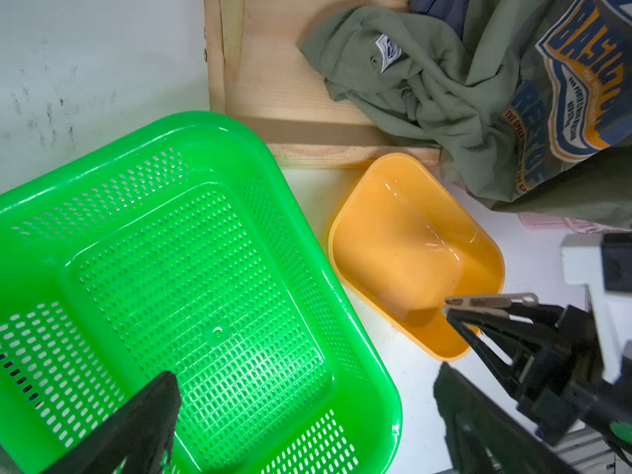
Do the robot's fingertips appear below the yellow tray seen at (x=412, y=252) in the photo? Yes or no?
Yes
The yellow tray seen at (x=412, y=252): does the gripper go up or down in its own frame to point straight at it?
Down
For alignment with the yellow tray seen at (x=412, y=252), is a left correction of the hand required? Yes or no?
No
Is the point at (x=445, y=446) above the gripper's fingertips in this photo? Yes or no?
No
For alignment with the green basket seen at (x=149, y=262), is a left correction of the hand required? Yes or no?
Yes
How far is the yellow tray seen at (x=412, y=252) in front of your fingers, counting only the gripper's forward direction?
27.1cm
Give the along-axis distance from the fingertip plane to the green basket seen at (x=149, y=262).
18.5cm
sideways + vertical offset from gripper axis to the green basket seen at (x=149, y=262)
Left: 17.6cm; down: 7.0cm
